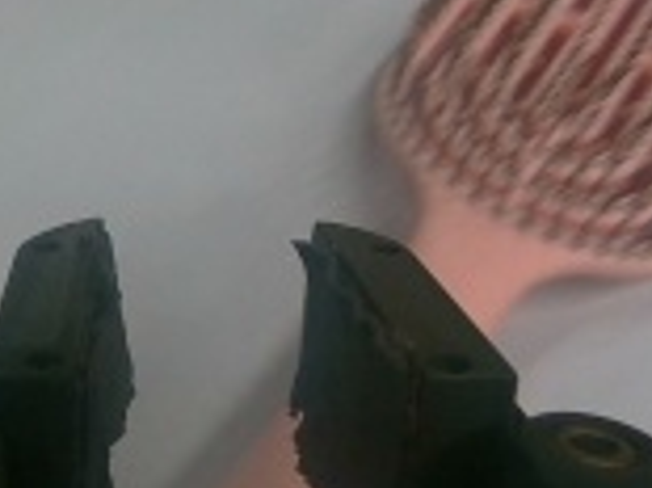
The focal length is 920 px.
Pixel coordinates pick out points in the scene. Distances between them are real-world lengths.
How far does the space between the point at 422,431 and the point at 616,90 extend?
0.138 meters

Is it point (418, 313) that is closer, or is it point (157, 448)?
point (418, 313)

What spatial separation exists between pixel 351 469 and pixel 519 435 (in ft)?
0.066

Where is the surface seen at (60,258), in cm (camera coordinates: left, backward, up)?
(2.9, -9.6, -0.2)

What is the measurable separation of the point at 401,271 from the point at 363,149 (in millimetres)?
105

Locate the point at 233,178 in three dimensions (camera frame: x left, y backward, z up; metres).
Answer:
(0.020, -0.194, 0.014)

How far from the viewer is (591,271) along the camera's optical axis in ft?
0.589

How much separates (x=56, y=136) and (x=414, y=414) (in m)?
0.137

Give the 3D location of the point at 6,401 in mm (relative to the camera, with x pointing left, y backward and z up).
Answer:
(27, -73, -13)

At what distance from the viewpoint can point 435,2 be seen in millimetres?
219

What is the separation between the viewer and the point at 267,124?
0.201 meters

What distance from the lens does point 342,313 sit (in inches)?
3.77

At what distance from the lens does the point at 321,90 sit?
0.681 feet

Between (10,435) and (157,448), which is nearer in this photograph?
(10,435)

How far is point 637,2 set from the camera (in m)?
0.211

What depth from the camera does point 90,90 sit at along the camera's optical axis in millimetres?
199

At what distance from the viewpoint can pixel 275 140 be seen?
200 millimetres

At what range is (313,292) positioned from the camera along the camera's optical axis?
10.8 centimetres

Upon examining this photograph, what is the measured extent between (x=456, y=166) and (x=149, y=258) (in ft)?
0.201
